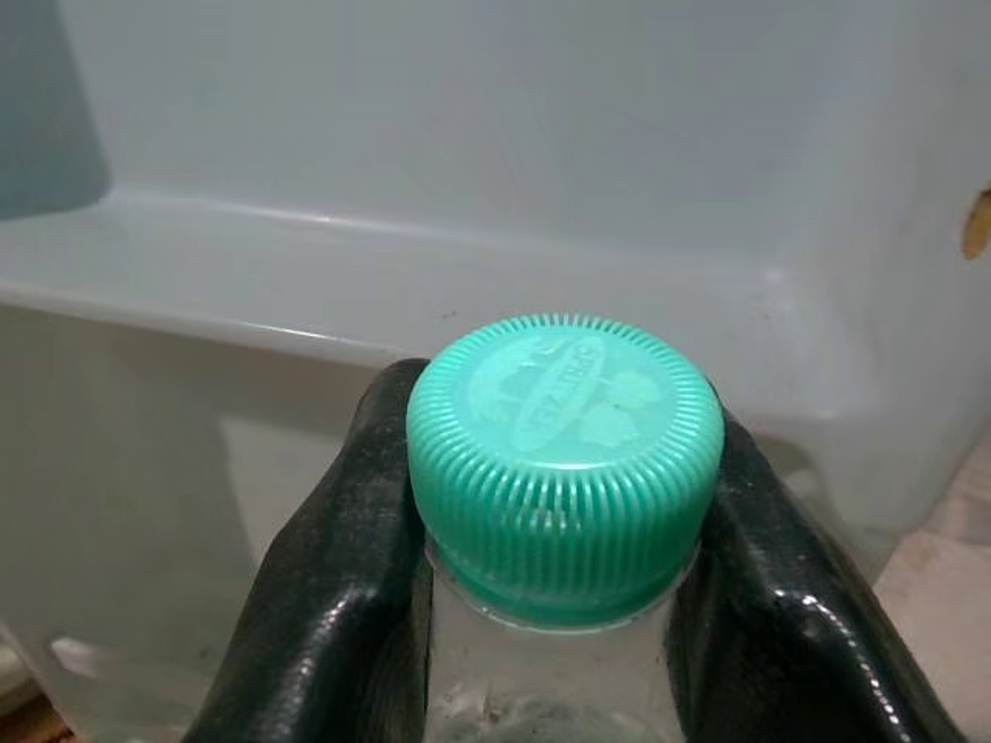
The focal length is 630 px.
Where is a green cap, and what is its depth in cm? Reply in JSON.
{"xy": [565, 434], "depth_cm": 6.2}
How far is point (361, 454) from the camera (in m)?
0.07
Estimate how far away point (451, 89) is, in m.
0.19
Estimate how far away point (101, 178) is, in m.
0.24
